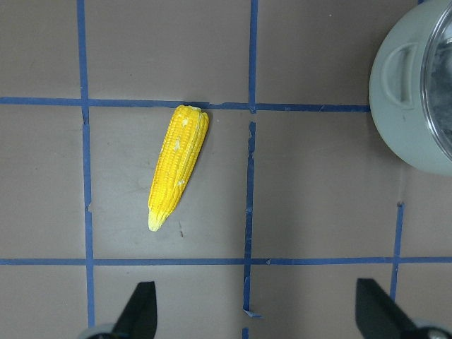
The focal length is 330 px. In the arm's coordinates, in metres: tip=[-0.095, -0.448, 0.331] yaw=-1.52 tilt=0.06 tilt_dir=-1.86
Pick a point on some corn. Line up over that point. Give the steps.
Corn: pixel (187, 128)
Where the gripper would land: (222, 180)
Offset right in the picture ~ -0.049 m
Offset up in the picture ~ 0.078 m
Picture right, in the arm's axes = (cos(yaw), sin(yaw)) = (cos(-1.52), sin(-1.52)) = (0.051, -0.999)
Picture up, in the arm's axes = (-sin(yaw), cos(yaw)) = (0.999, 0.051)
Move = offset right * picture right + offset up * picture up = -0.049 * (0.051, -0.999) + 0.078 * (0.999, 0.051) = (0.075, 0.053) m
New position = tip + move = (-0.095, -0.448) + (0.075, 0.053) = (-0.020, -0.395) m
Distance to move = sqrt(0.075**2 + 0.053**2) = 0.092 m
Lined up already (within 0.02 m)? 0.092 >= 0.02, so no
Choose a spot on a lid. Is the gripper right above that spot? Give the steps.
Lid: pixel (436, 63)
Where the gripper would land: (222, 180)
Offset right in the picture ~ 0.234 m
Offset up in the picture ~ 0.147 m
Picture right, in the arm's axes = (cos(yaw), sin(yaw)) = (cos(-1.52), sin(-1.52)) = (0.051, -0.999)
Picture up, in the arm's axes = (-sin(yaw), cos(yaw)) = (0.999, 0.051)
Move = offset right * picture right + offset up * picture up = 0.234 * (0.051, -0.999) + 0.147 * (0.999, 0.051) = (0.159, -0.226) m
New position = tip + move = (-0.095, -0.448) + (0.159, -0.226) = (0.064, -0.674) m
Distance to move = sqrt(0.159**2 + (-0.226)**2) = 0.276 m
Lined up (within 0.02 m)? 0.276 >= 0.02, so no
